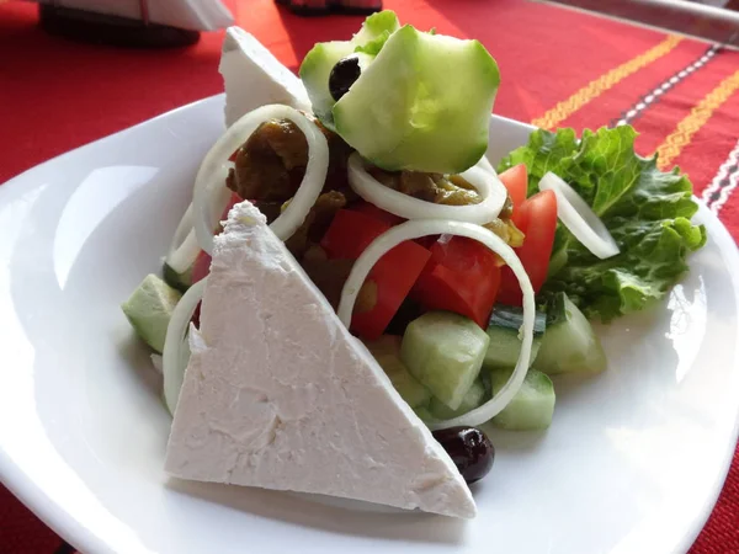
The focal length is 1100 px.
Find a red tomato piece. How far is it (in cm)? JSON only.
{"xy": [383, 271], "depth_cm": 34.6}
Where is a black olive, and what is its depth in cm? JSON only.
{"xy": [467, 451], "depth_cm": 32.5}
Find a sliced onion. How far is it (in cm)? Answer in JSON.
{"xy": [471, 234], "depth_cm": 34.5}
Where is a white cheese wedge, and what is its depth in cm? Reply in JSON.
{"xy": [297, 392], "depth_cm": 30.5}
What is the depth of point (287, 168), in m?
0.356
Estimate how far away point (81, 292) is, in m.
0.364
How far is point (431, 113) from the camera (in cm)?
33.6
